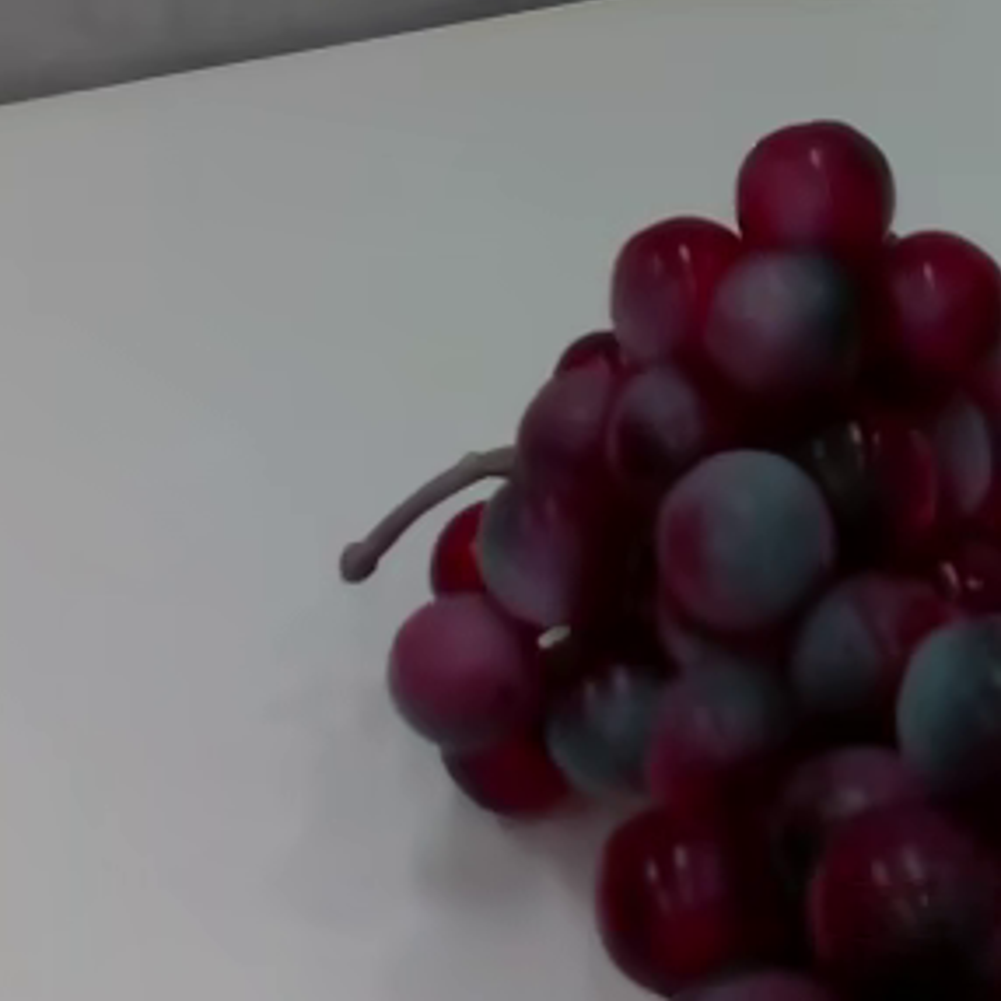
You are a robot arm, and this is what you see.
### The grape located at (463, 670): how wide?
about 1.7 centimetres

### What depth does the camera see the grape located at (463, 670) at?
about 24.6 centimetres

